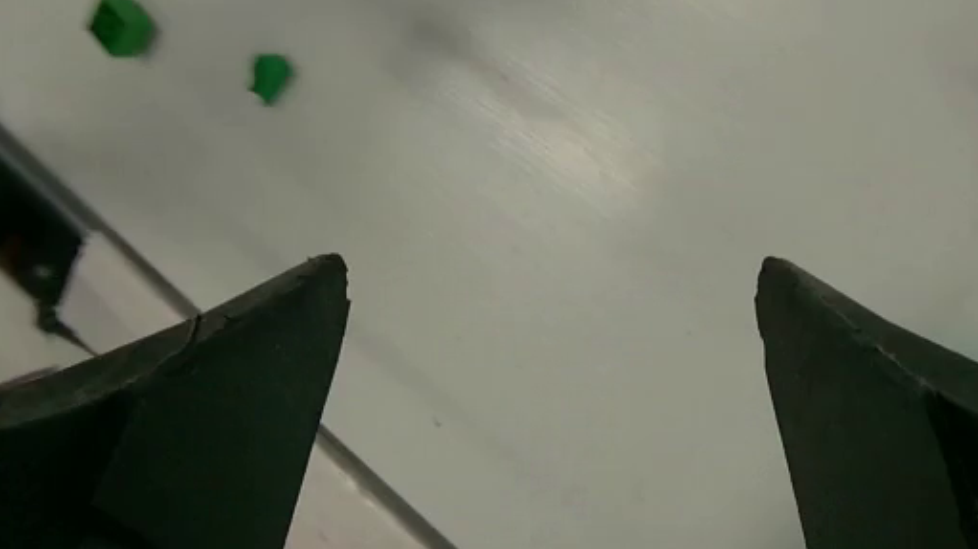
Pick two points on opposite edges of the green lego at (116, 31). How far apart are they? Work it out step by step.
Physical size ≈ 3.6 cm
Opposite edges: (103, 45), (141, 7)
Size in pixels = √((141 − 103)² + (45 − 7)²) = 54 px
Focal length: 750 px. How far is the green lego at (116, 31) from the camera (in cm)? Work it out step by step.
Depth = focal length × physical size ÷ size in pixels = 750 × 3.6 ÷ 54 = 50.0 cm
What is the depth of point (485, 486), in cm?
45.9
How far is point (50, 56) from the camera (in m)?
0.569
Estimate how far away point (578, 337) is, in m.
0.418
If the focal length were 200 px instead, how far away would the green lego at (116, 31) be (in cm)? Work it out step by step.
Depth = focal length × physical size ÷ size in pixels = 200 × 3.6 ÷ 54 = 13.3 cm
